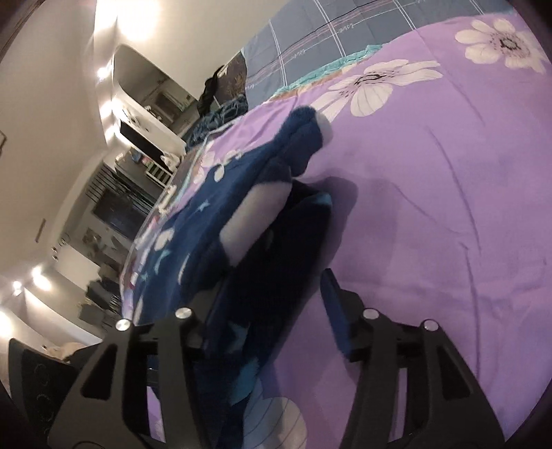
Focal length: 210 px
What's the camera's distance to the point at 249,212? 10.5 cm.
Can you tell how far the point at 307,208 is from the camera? 14.0 cm.
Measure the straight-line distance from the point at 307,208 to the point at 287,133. 5.1 cm.
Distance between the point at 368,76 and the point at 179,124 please 389.7 cm.
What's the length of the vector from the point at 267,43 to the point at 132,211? 454.9 cm.
